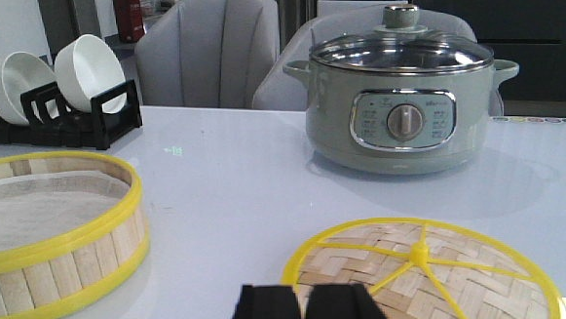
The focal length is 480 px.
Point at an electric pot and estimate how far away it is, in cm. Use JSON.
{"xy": [399, 92], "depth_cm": 54.1}
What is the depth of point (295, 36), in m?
1.052
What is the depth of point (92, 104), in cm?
69.3
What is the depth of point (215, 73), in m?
1.659
